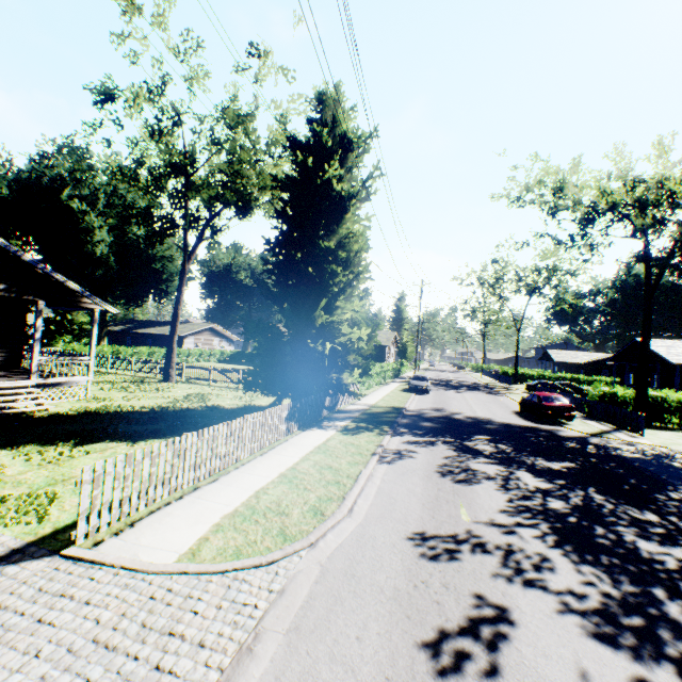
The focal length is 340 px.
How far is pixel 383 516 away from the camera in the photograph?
285 inches

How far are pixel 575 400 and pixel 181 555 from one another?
29996 millimetres

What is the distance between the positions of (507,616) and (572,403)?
2794 centimetres

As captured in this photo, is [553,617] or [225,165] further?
[225,165]

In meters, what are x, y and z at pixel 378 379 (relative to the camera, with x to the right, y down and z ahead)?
(3.78, 3.88, 34.03)

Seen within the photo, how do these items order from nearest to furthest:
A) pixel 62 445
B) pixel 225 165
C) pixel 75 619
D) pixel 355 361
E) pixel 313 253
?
pixel 75 619
pixel 62 445
pixel 313 253
pixel 355 361
pixel 225 165

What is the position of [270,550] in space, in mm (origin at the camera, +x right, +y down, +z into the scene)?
(-1150, 3399, 5535)

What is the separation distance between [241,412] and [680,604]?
15.1m

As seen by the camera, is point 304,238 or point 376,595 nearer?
point 376,595

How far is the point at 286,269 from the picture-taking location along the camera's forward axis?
1488cm

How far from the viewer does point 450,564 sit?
5.70 meters

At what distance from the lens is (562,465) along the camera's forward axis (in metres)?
12.0

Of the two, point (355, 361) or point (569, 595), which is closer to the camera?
point (569, 595)

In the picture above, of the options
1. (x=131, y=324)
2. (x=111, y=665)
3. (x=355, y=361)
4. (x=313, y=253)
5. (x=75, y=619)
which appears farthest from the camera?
(x=131, y=324)

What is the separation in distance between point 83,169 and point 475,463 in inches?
981

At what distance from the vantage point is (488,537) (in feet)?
22.0

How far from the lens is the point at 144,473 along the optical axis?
6465 mm

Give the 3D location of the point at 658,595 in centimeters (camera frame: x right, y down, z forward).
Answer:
(498, 399, 535)

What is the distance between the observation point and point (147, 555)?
5.16 meters

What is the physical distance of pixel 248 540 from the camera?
18.9 feet

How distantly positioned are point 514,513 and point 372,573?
4367 millimetres

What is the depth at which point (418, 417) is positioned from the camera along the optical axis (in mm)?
19172

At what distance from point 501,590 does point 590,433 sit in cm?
1673
